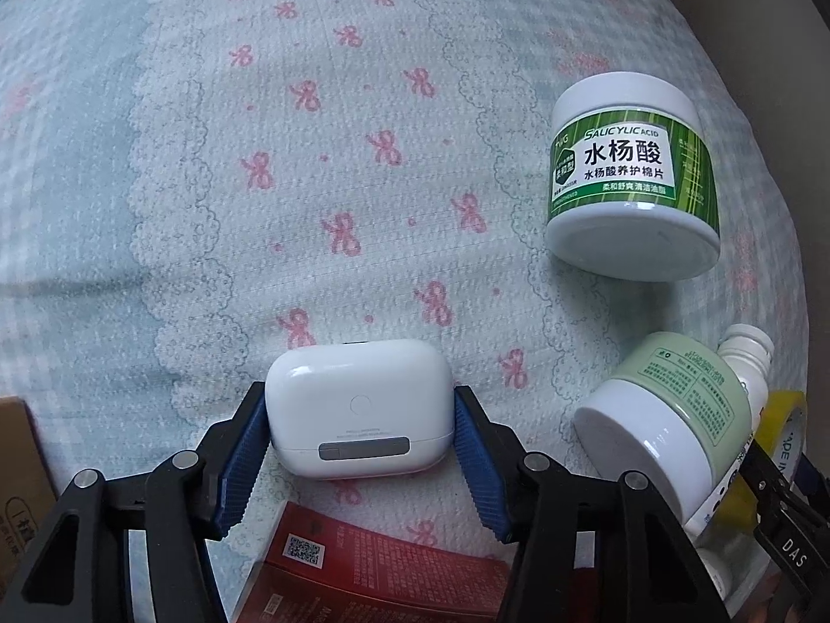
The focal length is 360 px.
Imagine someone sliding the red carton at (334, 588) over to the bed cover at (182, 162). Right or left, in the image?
Left
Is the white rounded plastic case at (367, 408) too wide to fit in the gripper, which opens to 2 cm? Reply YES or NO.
YES
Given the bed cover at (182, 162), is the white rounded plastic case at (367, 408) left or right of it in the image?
Right
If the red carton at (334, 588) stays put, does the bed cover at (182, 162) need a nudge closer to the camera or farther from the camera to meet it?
Closer
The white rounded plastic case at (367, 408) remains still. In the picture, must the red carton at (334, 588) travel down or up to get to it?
Up
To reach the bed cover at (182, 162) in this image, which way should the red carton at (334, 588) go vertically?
Up
